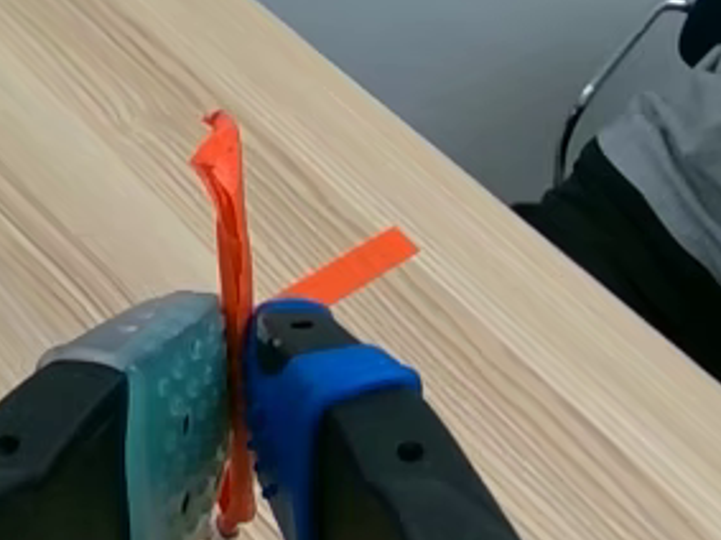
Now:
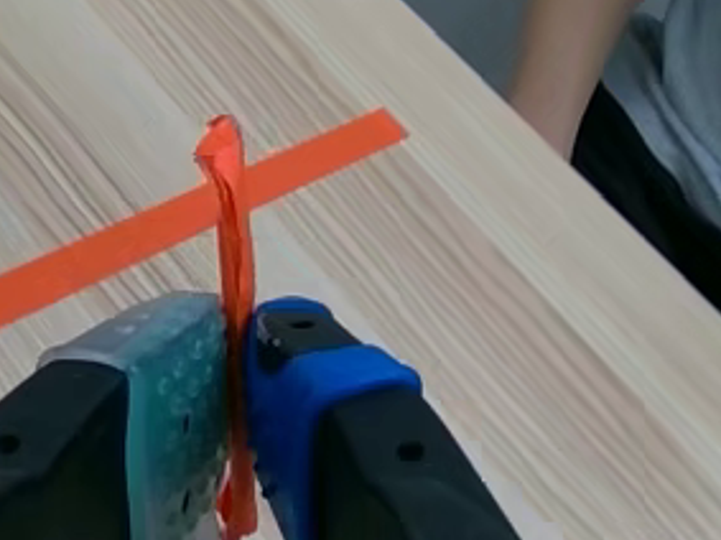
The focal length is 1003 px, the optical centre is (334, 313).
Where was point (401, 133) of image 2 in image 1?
[412, 249]
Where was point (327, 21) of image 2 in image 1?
[336, 150]
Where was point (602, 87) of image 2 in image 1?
[612, 170]
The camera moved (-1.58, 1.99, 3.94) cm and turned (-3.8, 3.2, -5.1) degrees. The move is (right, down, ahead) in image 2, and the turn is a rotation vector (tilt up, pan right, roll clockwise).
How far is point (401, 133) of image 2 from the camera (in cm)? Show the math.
In image 1: (412, 249)
Lens distortion: small
With the camera's turn undone = (412, 249) rotated by (3.8, -3.2, 5.1) degrees = (365, 187)
Disparity in y = 187 − 133 = 54 px
Pixels from centre = 187 − 313 = -126 px
Depth = (focal length × move down − pixels from centre × move ahead) ÷ disparity = (1003 × 1.99 − (-126) × 3.94) ÷ 54 = (1995.97 − (-496.44)) ÷ 54 = 2492.41 ÷ 54 = 46.2 cm
